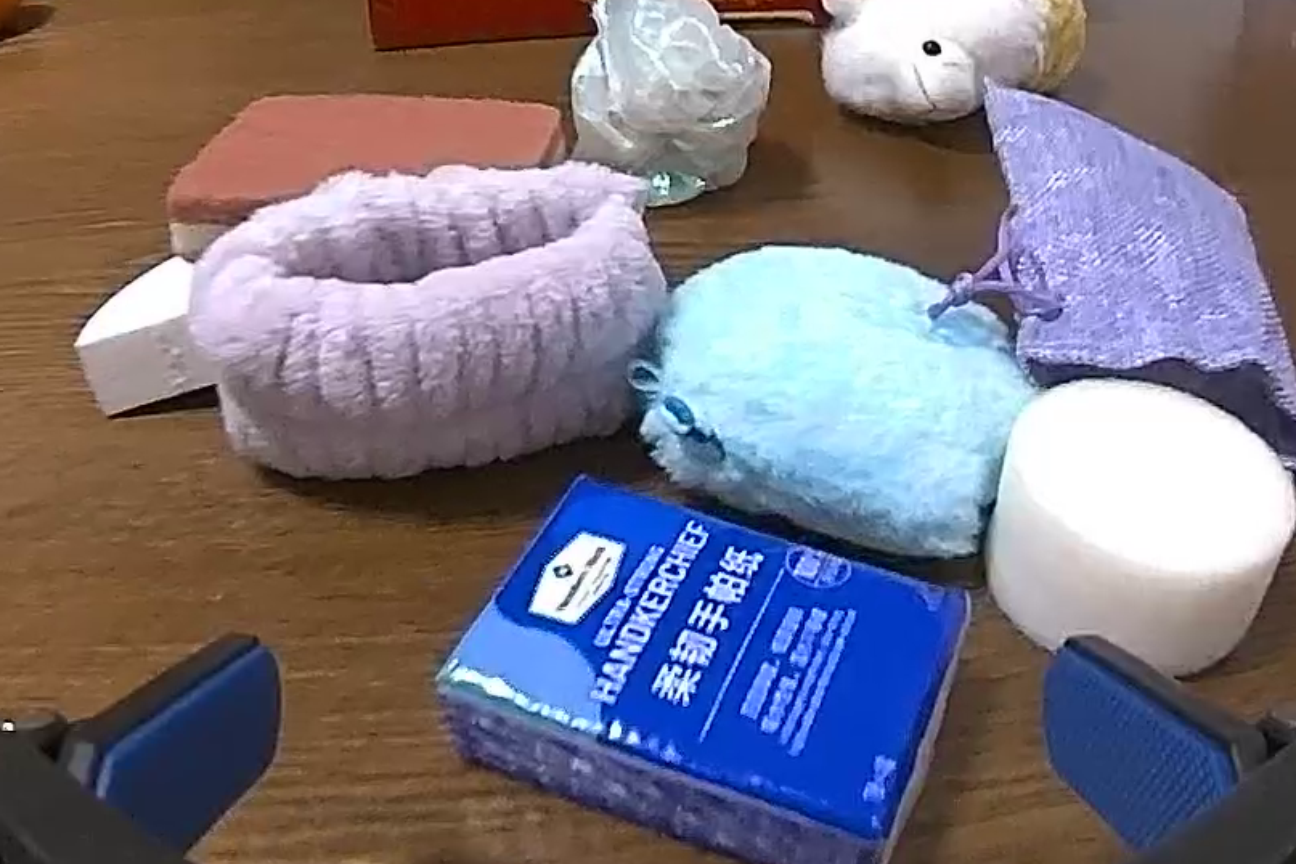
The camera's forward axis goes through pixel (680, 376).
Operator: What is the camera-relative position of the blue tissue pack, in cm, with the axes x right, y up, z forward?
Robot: (0.6, -5.1, 17.9)
